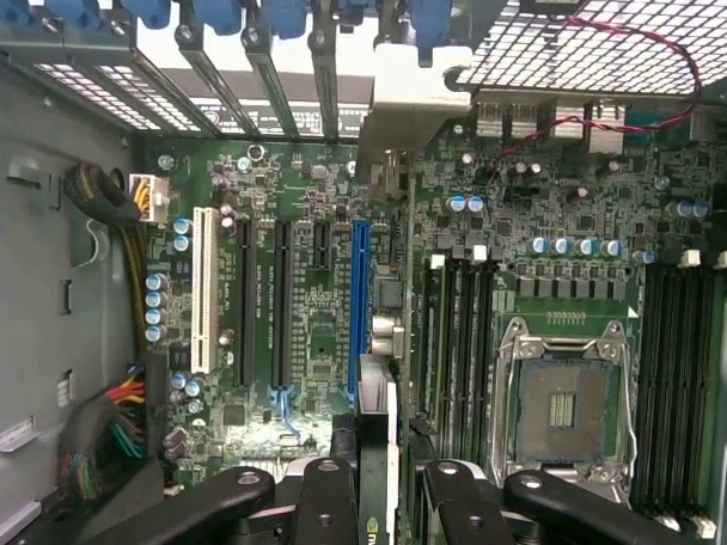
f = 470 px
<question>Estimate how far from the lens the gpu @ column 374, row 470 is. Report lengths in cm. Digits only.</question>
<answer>12.3</answer>
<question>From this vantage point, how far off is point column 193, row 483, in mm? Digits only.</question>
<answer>257</answer>
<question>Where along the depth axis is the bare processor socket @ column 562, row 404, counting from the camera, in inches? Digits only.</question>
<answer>10.3</answer>
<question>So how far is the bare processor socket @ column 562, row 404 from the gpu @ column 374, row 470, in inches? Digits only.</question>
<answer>7.0</answer>
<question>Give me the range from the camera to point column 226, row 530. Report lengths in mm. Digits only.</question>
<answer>89</answer>
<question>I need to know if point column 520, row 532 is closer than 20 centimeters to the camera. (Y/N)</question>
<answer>Y</answer>
